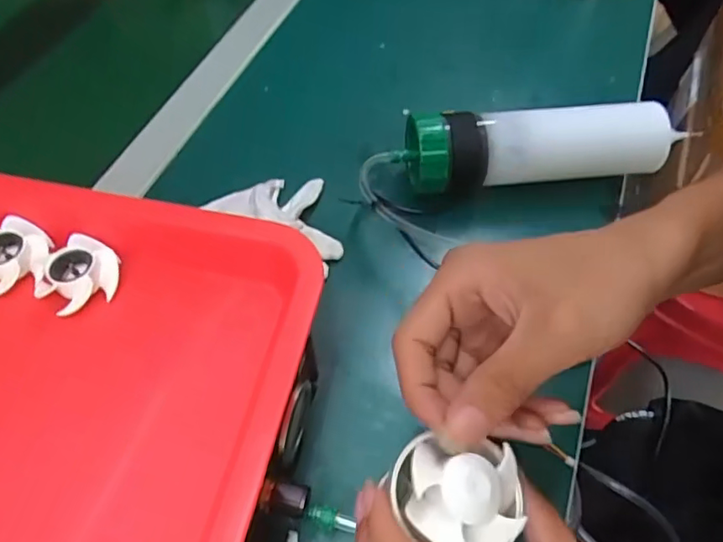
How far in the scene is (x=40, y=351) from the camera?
12.20 inches

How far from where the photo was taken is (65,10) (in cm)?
99.3

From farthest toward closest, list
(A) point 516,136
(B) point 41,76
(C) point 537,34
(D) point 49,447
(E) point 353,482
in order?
(B) point 41,76
(C) point 537,34
(A) point 516,136
(E) point 353,482
(D) point 49,447

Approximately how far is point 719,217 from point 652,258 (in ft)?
0.197

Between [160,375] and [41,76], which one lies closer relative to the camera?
[160,375]

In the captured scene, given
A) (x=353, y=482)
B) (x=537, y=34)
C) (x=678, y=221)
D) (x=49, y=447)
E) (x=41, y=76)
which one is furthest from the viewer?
(x=41, y=76)

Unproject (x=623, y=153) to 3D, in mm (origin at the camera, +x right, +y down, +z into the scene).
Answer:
(200, -90, 432)

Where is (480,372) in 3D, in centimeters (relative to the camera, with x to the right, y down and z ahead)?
(4.6, 3.9, 21.9)

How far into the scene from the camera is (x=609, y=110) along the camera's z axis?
0.422 m

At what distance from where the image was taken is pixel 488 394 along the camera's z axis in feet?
0.708

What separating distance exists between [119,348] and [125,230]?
0.214 feet

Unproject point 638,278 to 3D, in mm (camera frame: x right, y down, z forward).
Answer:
(111, 3, 228)

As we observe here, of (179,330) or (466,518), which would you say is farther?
(179,330)

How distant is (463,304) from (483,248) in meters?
0.025

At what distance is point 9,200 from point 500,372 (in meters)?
0.295

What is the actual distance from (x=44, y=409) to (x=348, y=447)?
16.4 cm

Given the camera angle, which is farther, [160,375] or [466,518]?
[160,375]

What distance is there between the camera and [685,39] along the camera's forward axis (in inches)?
44.53

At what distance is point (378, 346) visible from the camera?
38.1 centimetres

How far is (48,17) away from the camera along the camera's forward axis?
99.6 centimetres

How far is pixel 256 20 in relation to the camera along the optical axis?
2.997 ft

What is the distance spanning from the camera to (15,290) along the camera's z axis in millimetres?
321

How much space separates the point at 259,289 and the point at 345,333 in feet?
0.296
